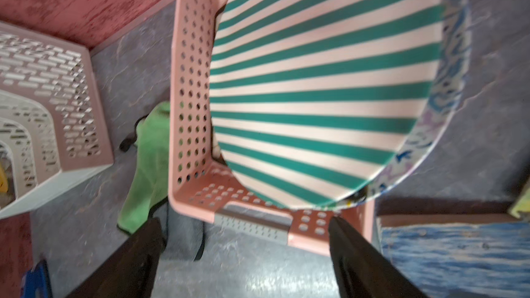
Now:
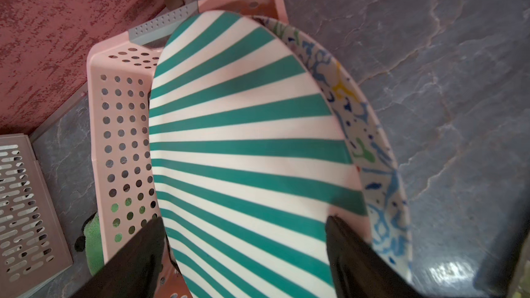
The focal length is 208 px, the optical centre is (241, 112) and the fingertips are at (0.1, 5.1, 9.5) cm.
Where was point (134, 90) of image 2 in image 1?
[206, 5]
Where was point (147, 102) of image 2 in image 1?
[213, 20]
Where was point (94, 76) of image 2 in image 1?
out of view
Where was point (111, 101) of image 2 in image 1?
[191, 6]
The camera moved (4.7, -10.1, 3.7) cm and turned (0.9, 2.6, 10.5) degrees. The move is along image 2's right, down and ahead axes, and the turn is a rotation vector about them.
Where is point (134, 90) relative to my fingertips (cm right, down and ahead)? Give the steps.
Same point in image 1: (206, 5)
Lens distortion: small, but non-square pixels can throw off triangulation
Depth by eye: about 26.7 cm
Right of the camera = (x - centre x) * depth / focal length = (134 - 241) * 26.7 / 208 = -13.7 cm
Down from the camera = (y - centre y) * depth / focal length = (90 - 112) * 26.7 / 208 = -2.8 cm
Offset = (right, down, depth) - fingertips = (-13.7, -2.8, 26.7) - (0.1, 5.1, 9.5) = (-13.8, -7.9, 17.2) cm
Between the fingers? no
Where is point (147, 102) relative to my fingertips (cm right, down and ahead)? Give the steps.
Same point in image 1: (213, 20)
Lens distortion: small, but non-square pixels can throw off triangulation
Depth by eye: about 28.1 cm
Right of the camera = (x - centre x) * depth / focal length = (147 - 241) * 28.1 / 208 = -12.7 cm
Down from the camera = (y - centre y) * depth / focal length = (102 - 112) * 28.1 / 208 = -1.4 cm
Offset = (right, down, depth) - fingertips = (-12.7, -1.4, 28.1) - (0.1, 5.1, 9.5) = (-12.8, -6.5, 18.6) cm
Between the fingers? no
